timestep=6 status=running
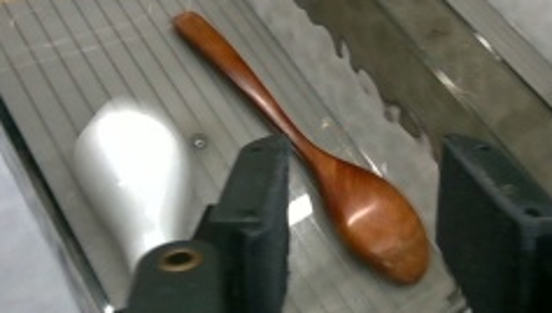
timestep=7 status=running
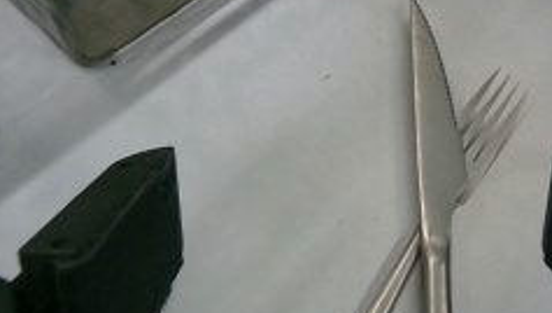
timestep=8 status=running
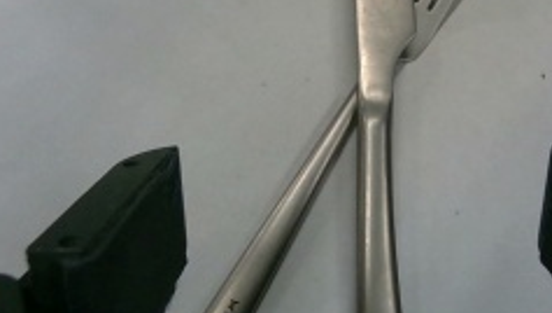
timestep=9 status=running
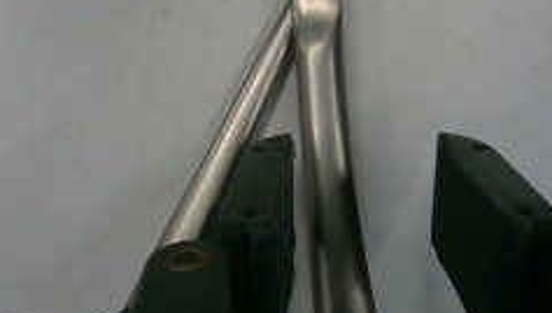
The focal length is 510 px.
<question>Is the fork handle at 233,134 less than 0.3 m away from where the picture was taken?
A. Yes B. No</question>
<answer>A</answer>
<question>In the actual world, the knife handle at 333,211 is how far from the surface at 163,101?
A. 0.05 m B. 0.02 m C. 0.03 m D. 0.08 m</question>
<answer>A</answer>
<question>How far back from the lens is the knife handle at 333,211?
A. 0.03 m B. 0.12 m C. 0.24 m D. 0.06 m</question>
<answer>B</answer>
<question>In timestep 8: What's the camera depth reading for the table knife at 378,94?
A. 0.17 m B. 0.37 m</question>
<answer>A</answer>
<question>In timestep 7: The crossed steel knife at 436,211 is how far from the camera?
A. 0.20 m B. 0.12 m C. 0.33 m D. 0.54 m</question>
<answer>A</answer>
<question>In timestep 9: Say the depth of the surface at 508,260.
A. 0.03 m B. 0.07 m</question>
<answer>B</answer>
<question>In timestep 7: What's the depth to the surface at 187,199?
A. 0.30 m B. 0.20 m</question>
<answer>B</answer>
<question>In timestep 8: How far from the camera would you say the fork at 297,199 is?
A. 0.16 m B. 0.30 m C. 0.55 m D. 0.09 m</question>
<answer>A</answer>
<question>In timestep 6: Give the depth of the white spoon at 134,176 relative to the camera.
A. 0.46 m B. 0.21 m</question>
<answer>B</answer>
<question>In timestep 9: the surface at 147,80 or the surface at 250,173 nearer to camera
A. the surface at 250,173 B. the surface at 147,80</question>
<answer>A</answer>
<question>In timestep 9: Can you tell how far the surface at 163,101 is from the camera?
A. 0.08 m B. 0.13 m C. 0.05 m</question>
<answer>B</answer>
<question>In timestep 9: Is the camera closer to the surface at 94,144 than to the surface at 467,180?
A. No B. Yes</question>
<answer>A</answer>
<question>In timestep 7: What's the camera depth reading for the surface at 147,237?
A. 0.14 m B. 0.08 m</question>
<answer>B</answer>
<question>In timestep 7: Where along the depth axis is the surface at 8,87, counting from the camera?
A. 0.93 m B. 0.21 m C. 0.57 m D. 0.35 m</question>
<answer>B</answer>
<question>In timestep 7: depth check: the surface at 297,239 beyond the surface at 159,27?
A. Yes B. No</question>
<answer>B</answer>
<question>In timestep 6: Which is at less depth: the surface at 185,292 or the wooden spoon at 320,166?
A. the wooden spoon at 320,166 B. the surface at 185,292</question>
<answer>B</answer>
